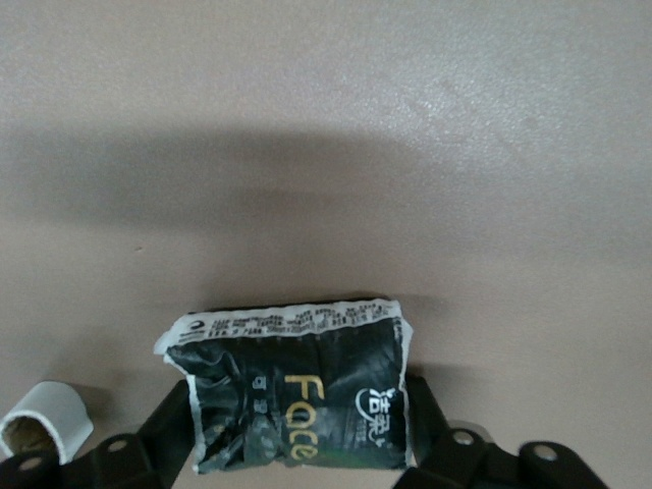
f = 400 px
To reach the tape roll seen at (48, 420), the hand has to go left.
